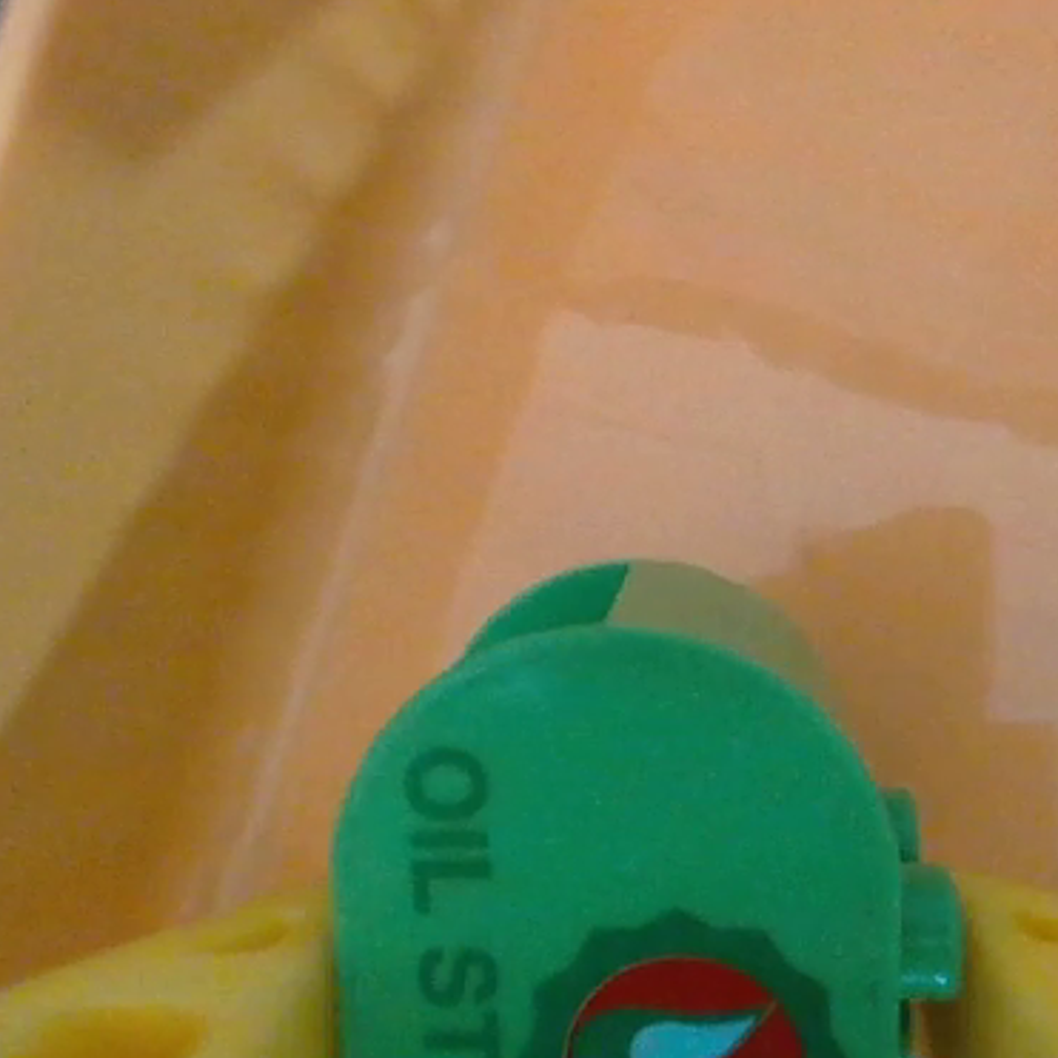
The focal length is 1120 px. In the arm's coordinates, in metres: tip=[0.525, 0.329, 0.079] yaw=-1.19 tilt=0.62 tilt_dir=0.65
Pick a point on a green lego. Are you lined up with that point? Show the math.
Green lego: pixel (620, 879)
Spot straight below the gripper: (652, 933)
Offset right in the picture ≈ 0.002 m
Offset up in the picture ≈ 0.008 m
Picture right, in the arm's axes = (cos(yaw), sin(yaw)) = (cos(-1.19), sin(-1.19)) = (0.372, -0.928)
Picture up, in the arm's axes = (-sin(yaw), cos(yaw)) = (0.928, 0.372)
Move = offset right × picture right + offset up × picture up = 0.002 × (0.372, -0.928) + 0.008 × (0.928, 0.372) = (0.008, 0.001) m
Target = tip + move = (0.525, 0.329) + (0.008, 0.001) = (0.533, 0.330) m
Distance to move = √(0.008² + 0.001²) = 0.008 m
Lined up (within 0.02 m)? 0.008 < 0.02, so yes
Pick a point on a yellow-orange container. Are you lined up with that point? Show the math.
Yellow-orange container: pixel (163, 252)
Spot straight below the gripper: (652, 933)
Offset right in the picture ≈ -0.054 m
Offset up in the picture ≈ 0.067 m
Picture right, in the arm's axes = (cos(yaw), sin(yaw)) = (cos(-1.19), sin(-1.19)) = (0.372, -0.928)
Picture up, in the arm's axes = (-sin(yaw), cos(yaw)) = (0.928, 0.372)
Move = offset right × picture right + offset up × picture up = -0.054 × (0.372, -0.928) + 0.067 × (0.928, 0.372) = (0.042, 0.075) m
Target = tip + move = (0.525, 0.329) + (0.042, 0.075) = (0.567, 0.404) m
Distance to move = √(0.042² + 0.075²) = 0.086 m
Lined up (within 0.02 m)? 0.086 ≥ 0.02, so no
